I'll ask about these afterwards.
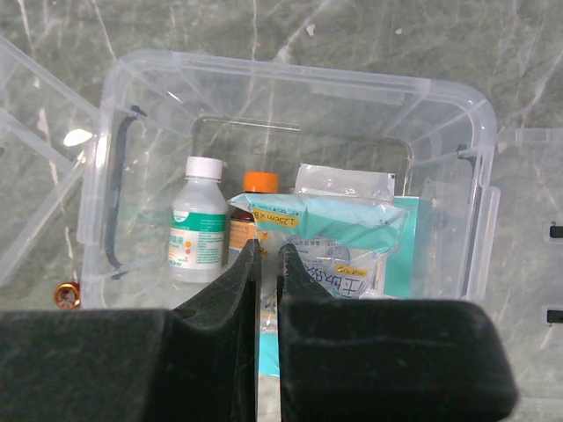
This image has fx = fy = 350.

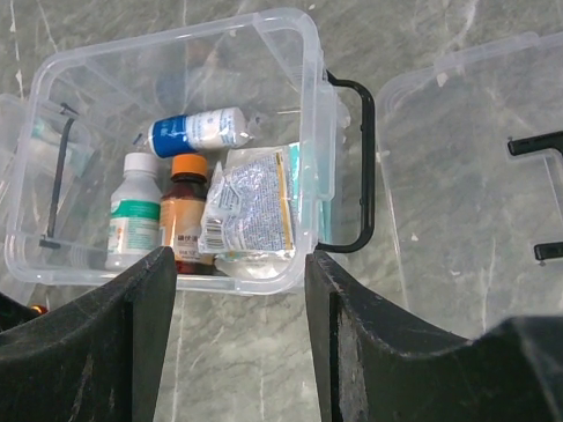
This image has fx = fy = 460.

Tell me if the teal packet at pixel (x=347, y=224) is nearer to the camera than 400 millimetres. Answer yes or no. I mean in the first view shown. Yes.
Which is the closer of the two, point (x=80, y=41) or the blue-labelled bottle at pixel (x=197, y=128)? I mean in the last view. The blue-labelled bottle at pixel (x=197, y=128).
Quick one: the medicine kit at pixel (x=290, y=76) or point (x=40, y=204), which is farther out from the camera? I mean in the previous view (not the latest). Point (x=40, y=204).
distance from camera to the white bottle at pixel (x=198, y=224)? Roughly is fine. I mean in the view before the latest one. 268 millimetres.
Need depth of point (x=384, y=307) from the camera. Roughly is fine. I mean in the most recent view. 96 millimetres.
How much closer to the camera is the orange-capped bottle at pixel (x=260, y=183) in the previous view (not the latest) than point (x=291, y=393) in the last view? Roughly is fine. 64 millimetres.
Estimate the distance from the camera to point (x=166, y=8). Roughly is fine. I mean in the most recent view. 455 millimetres.
